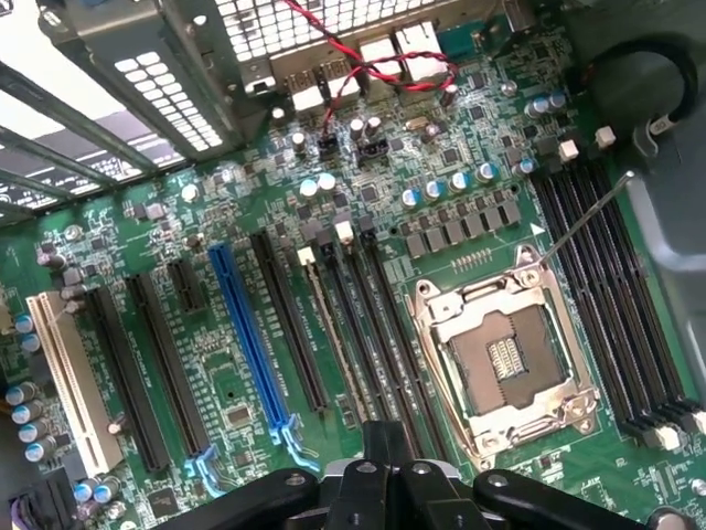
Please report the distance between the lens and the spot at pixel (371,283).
216 millimeters.
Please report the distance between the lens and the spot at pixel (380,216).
218 millimeters.
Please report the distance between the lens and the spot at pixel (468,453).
216 millimeters.
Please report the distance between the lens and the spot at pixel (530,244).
222 millimeters.
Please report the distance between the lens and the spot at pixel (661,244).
222 millimeters.
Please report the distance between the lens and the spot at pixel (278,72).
193 millimeters.
